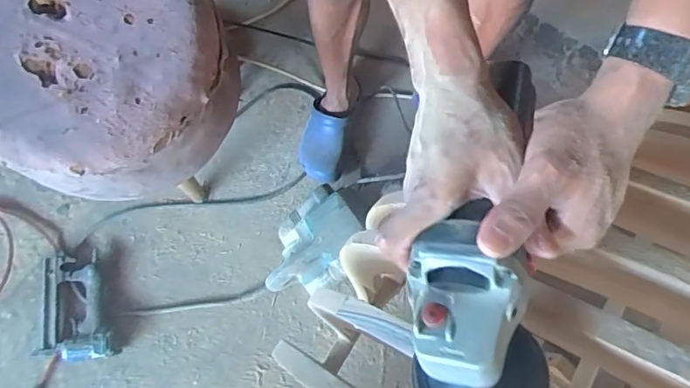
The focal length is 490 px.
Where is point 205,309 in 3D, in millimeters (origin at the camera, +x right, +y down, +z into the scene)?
(-292, 243, 1030)

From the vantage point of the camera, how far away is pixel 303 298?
1061mm

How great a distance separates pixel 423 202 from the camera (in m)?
0.32

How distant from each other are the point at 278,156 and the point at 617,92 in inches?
34.98

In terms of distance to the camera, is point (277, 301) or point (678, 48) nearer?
point (678, 48)

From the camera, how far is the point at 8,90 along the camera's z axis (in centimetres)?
67.6

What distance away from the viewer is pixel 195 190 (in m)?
1.07

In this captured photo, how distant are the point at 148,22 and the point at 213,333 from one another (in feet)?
2.02

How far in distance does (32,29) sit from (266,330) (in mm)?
681

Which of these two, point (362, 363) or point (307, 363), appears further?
point (362, 363)

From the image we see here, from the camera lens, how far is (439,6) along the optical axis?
1.058ft

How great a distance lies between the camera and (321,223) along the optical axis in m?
0.90

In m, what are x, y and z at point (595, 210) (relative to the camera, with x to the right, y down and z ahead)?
(0.155, 0.010, 0.304)

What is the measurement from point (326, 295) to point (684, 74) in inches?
13.87

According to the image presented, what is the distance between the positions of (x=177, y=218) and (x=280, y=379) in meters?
0.41

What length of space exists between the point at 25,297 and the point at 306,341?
60.0 centimetres

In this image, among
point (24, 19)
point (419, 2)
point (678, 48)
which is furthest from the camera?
point (24, 19)

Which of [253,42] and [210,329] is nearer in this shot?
[210,329]

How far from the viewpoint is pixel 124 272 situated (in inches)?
41.39

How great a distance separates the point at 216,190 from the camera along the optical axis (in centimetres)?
110.8

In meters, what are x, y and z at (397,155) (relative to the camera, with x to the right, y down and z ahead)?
(0.120, -0.086, 1.114)

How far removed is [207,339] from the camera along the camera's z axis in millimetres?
1017

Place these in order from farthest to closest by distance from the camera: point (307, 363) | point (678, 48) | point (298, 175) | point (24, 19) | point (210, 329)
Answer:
point (298, 175) → point (210, 329) → point (24, 19) → point (307, 363) → point (678, 48)
